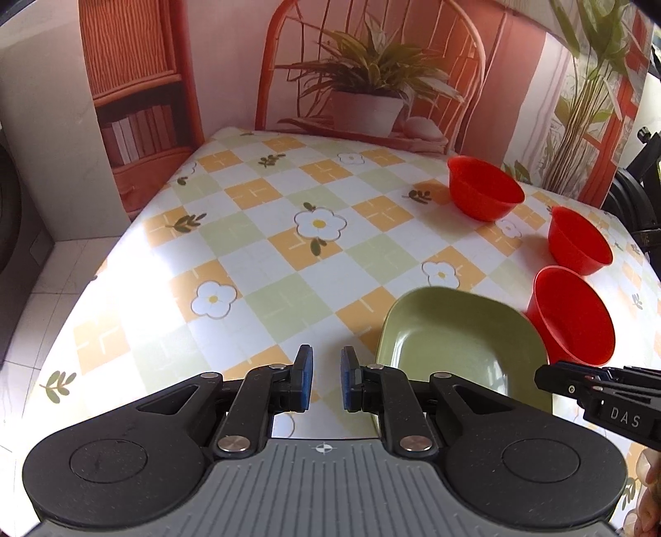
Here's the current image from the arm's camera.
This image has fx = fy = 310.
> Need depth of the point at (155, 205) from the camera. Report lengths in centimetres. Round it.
34 centimetres
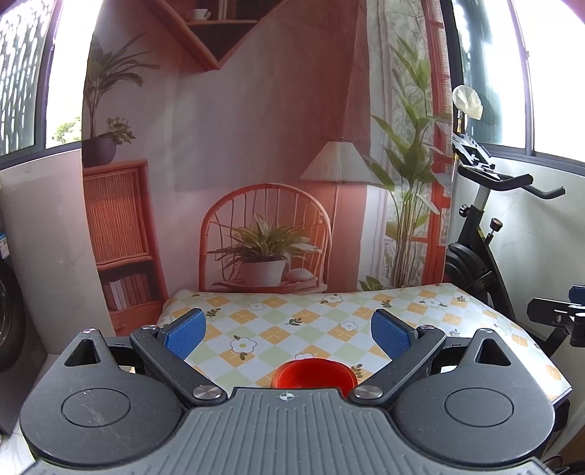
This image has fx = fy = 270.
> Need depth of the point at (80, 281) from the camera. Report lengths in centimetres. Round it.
96 centimetres
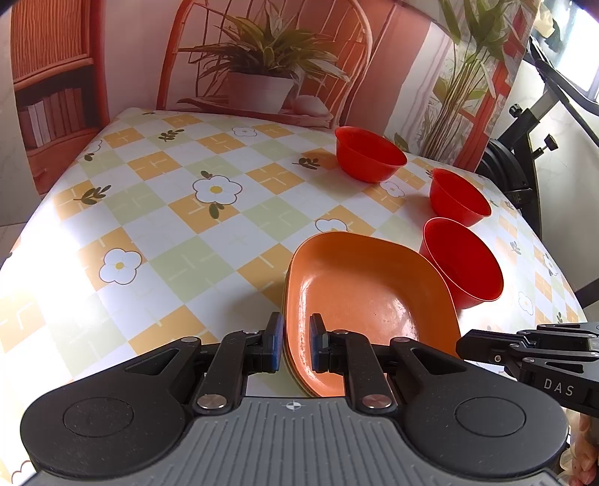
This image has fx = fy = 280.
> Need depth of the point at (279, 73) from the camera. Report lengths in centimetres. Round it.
49 centimetres
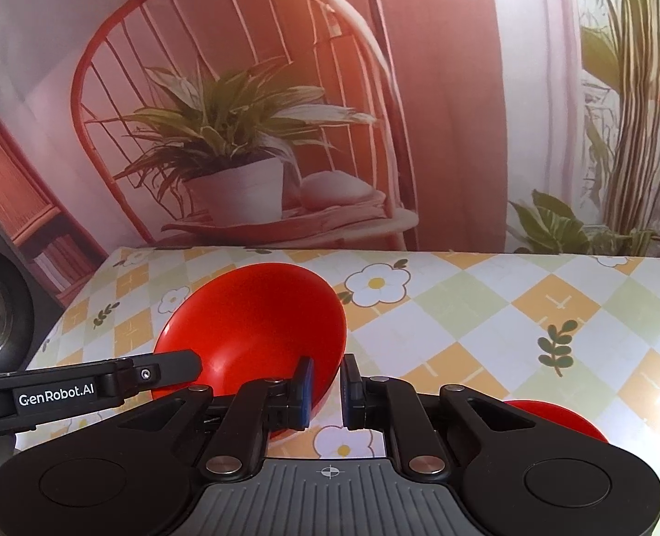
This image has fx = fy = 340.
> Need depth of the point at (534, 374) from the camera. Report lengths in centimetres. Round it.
19 centimetres
